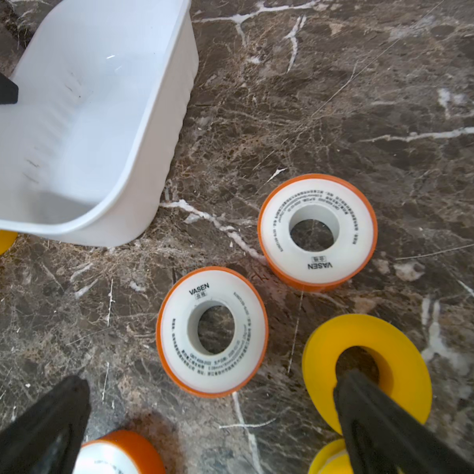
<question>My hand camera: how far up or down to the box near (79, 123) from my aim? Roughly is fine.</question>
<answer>Up by 6 centimeters.</answer>
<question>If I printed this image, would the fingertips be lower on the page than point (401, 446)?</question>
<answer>No.</answer>
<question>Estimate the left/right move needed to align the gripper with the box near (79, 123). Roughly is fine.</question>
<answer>Left by 15 centimeters.</answer>
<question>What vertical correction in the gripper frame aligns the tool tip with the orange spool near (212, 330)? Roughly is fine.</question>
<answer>Down by 5 centimeters.</answer>
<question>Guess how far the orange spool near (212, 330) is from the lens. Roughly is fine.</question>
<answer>19 centimeters.</answer>
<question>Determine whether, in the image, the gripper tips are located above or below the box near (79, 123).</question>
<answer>Below.</answer>
